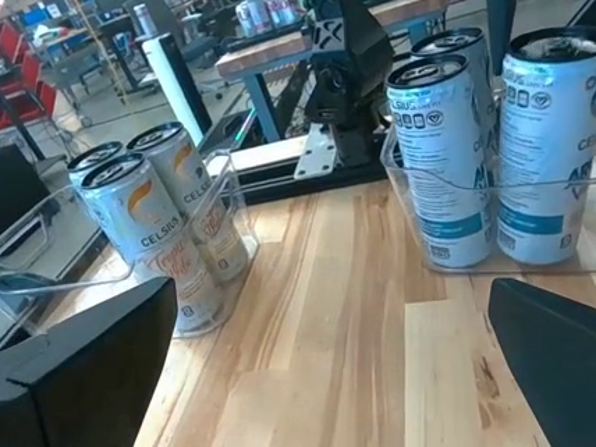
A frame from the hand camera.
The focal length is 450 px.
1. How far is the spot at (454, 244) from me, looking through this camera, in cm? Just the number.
34.1
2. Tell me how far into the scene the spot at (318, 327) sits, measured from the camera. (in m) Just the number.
0.364
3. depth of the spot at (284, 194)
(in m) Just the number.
0.557
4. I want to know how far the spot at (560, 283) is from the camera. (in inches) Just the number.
12.6
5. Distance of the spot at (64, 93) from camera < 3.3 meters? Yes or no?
no
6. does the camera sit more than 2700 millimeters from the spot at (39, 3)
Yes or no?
yes
